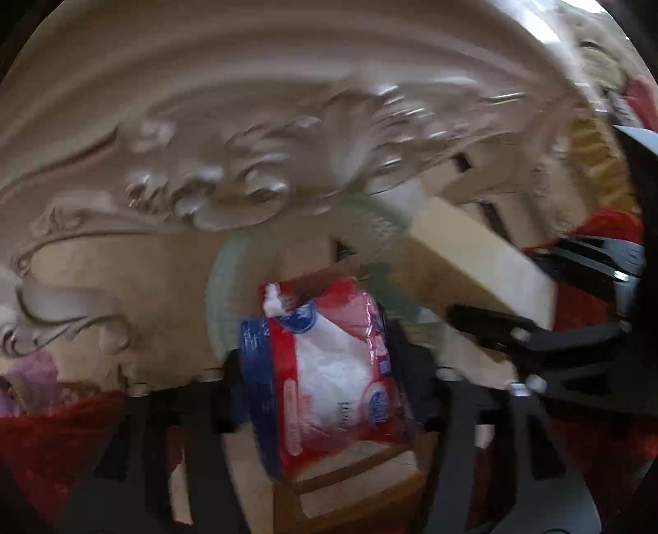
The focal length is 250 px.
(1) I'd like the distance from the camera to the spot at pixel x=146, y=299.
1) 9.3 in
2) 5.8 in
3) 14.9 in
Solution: 3
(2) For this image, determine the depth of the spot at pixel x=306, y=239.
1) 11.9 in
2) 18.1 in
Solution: 1
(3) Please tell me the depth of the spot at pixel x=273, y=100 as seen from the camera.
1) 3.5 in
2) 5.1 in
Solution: 1
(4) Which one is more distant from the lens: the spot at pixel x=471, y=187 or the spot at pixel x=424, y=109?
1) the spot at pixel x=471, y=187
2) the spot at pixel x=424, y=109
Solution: 1
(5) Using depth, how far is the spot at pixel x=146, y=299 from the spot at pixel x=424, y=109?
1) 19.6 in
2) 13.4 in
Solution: 1
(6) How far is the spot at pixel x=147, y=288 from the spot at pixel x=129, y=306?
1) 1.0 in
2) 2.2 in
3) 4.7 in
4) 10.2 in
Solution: 2
